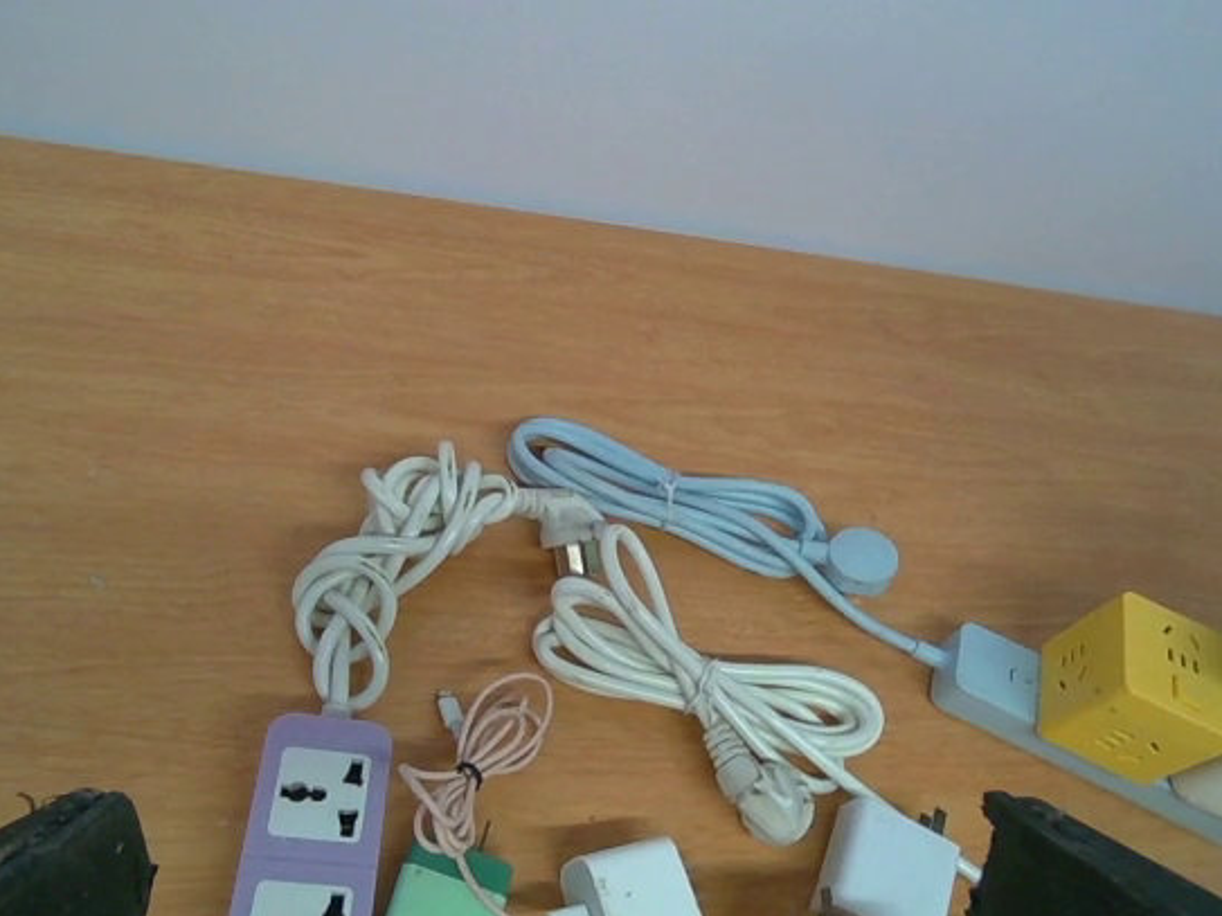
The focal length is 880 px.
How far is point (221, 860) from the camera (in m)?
0.337
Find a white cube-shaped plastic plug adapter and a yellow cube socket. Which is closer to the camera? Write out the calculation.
White cube-shaped plastic plug adapter: at (633, 890), depth ≈ 33.7 cm
Yellow cube socket: at (1137, 680), depth ≈ 38.5 cm
Depths: 33.7 < 38.5
Answer: white cube-shaped plastic plug adapter
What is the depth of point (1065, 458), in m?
0.600
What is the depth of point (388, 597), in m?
0.384
